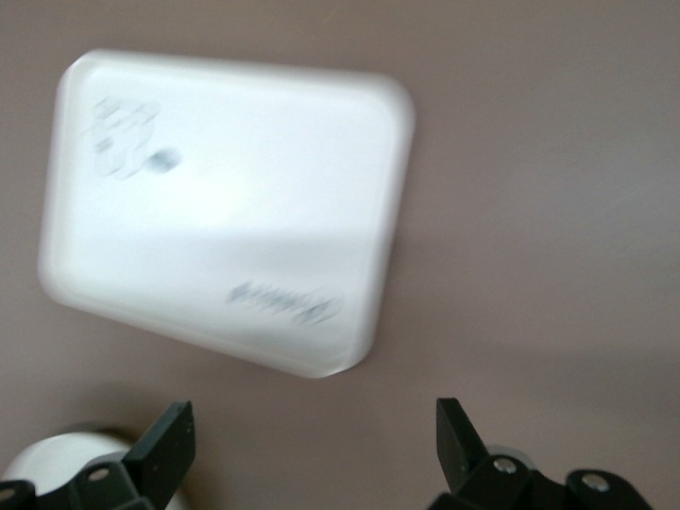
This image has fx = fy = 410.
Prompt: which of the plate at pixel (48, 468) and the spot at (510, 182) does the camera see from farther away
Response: plate at pixel (48, 468)

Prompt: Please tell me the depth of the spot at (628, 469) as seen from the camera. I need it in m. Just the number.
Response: 0.278

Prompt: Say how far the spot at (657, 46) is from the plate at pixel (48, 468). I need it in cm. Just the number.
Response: 57.4

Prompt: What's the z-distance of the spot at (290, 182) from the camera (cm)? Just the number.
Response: 31.5

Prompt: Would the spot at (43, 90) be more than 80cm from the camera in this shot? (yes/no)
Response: no

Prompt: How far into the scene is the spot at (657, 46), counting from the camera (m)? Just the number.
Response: 0.255

